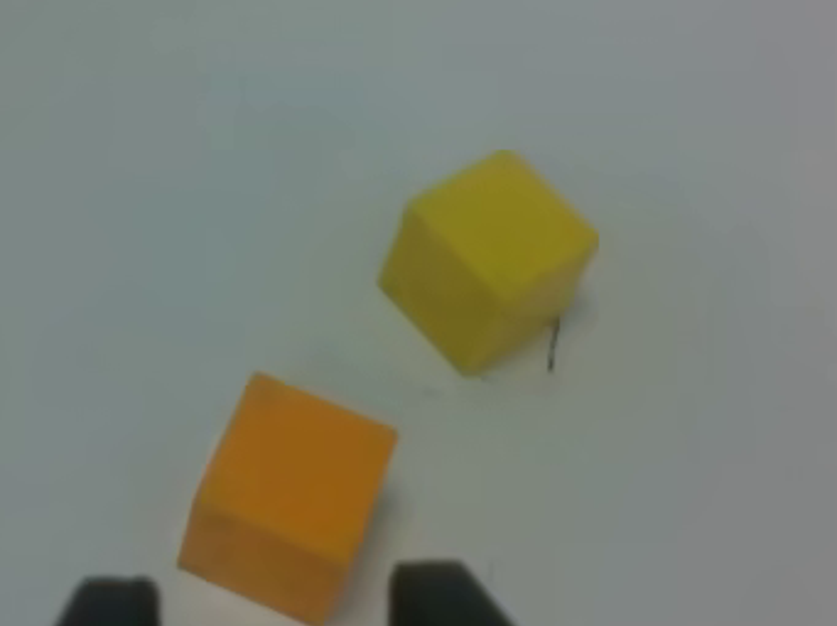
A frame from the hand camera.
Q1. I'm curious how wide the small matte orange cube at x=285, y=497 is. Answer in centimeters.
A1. 4.1 centimeters

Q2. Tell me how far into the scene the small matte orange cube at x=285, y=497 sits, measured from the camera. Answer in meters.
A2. 0.359 meters

